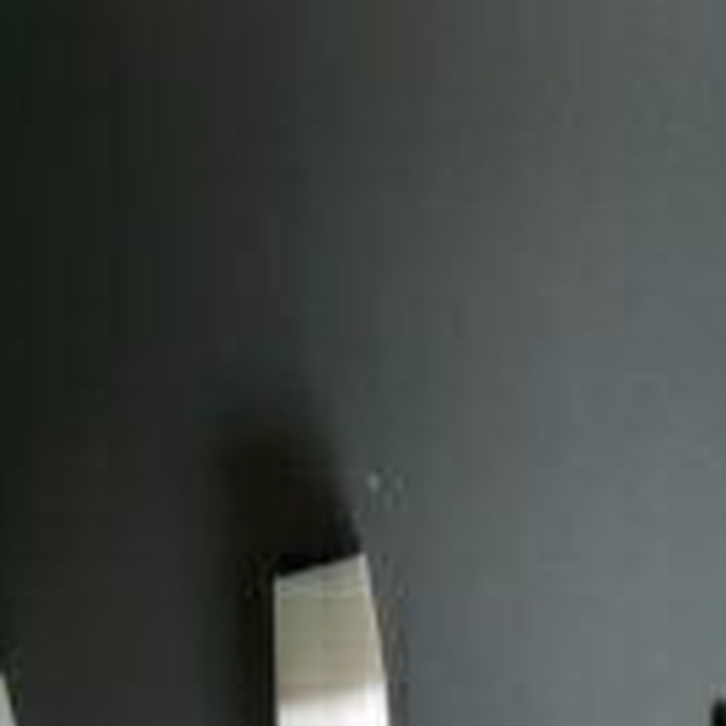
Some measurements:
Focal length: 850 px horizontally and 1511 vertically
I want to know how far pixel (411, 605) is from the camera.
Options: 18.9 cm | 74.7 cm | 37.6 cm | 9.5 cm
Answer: 18.9 cm
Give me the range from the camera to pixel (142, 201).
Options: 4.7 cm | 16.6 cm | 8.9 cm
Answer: 16.6 cm
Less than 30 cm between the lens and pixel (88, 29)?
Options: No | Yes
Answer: Yes
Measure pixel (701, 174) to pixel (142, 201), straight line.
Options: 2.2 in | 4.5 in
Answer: 4.5 in
